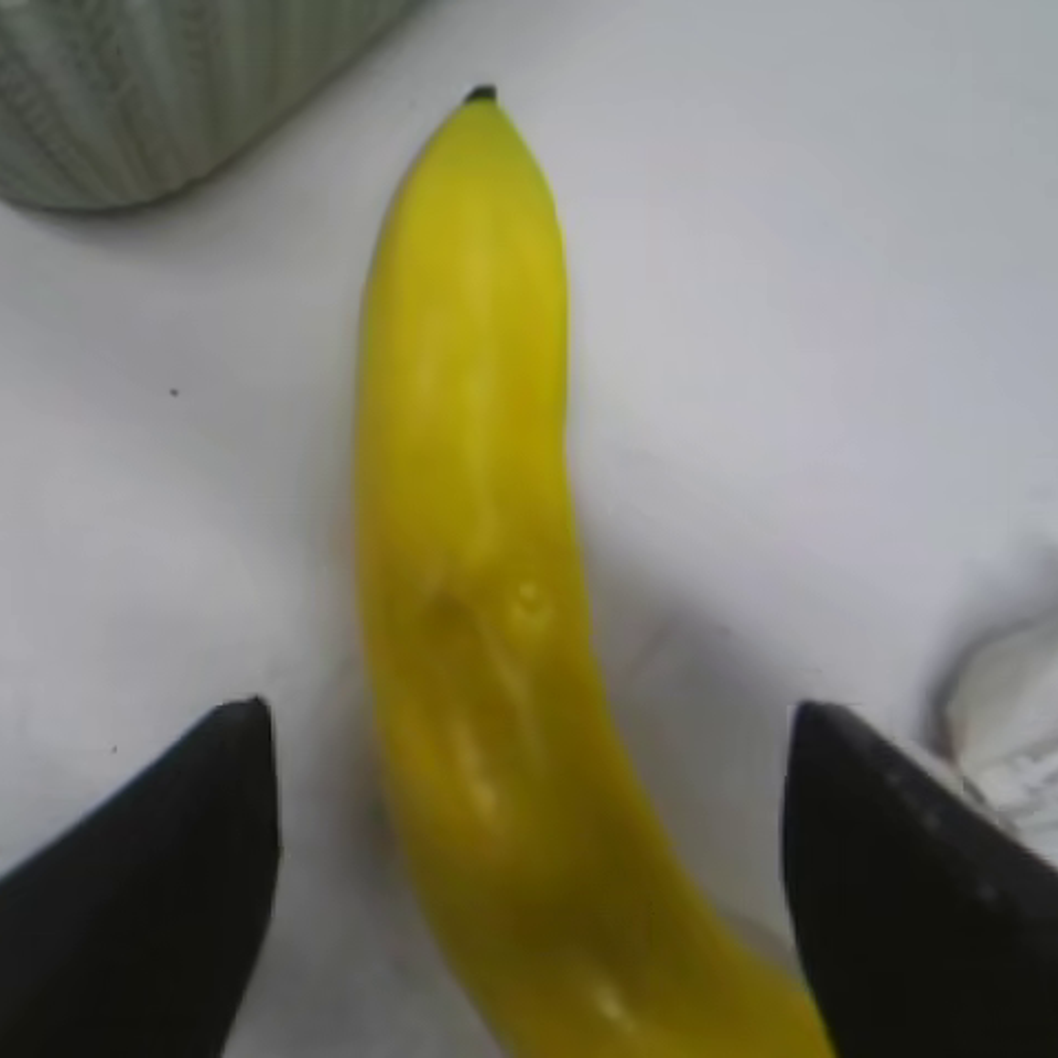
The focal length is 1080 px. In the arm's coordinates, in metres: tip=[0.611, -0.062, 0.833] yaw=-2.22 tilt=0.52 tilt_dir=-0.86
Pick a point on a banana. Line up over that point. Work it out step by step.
Banana: pixel (463, 574)
Where the gripper would land: (509, 785)
Offset right in the picture ~ -0.006 m
Offset up in the picture ~ 0.028 m
Picture right, in the arm's axes = (cos(yaw), sin(yaw)) = (cos(-2.22), sin(-2.22)) = (-0.605, -0.797)
Picture up, in the arm's axes = (-sin(yaw), cos(yaw)) = (0.797, -0.605)
Move = offset right * picture right + offset up * picture up = -0.006 * (-0.605, -0.797) + 0.028 * (0.797, -0.605) = (0.026, -0.012) m
Target = tip + move = (0.611, -0.062) + (0.026, -0.012) = (0.637, -0.074) m
Distance to move = sqrt(0.026**2 + (-0.012)**2) = 0.029 m
Lined up to begin with (within 0.02 m)? 0.029 >= 0.02, so no
